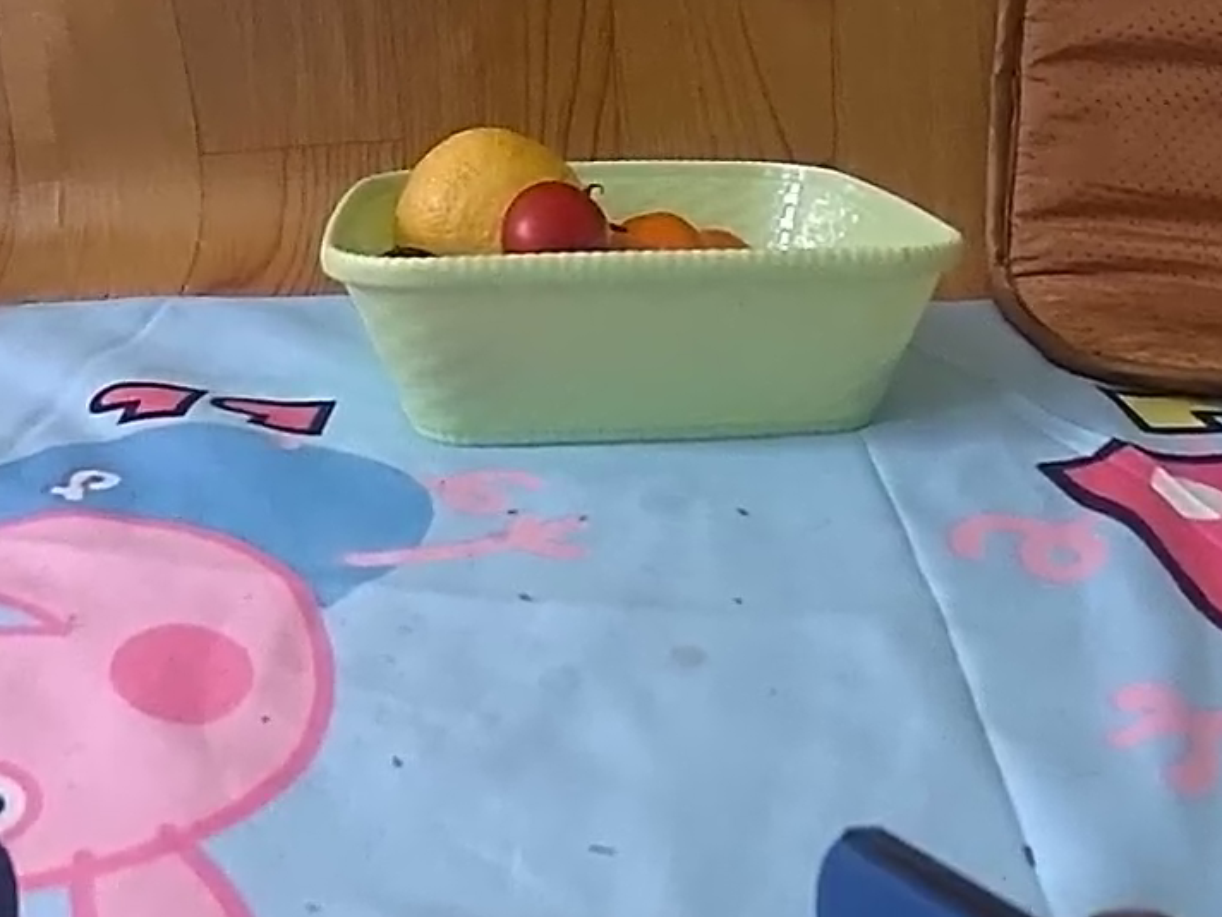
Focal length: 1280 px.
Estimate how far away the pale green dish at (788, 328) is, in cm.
32.8
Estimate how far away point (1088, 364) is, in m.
0.36
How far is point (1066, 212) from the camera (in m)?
0.46
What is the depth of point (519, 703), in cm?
22.8
